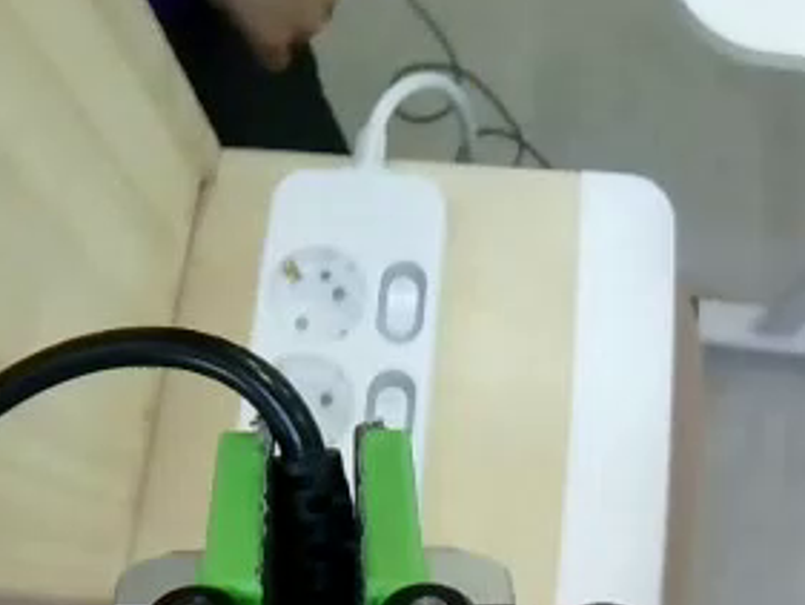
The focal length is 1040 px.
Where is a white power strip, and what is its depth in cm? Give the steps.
Pixel: (353, 256)
Endpoints: (257, 314), (437, 332)
Span in pixels = √((437 − 257)² + (332 − 314)²) = 181 px
Physical span ≈ 6.8 cm
Depth = focal length × physical span ÷ span in pixels = 1040 × 6.8 ÷ 181 = 39.1 cm
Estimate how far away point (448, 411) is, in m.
0.403
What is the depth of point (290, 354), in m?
0.382
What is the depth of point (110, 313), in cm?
36.2
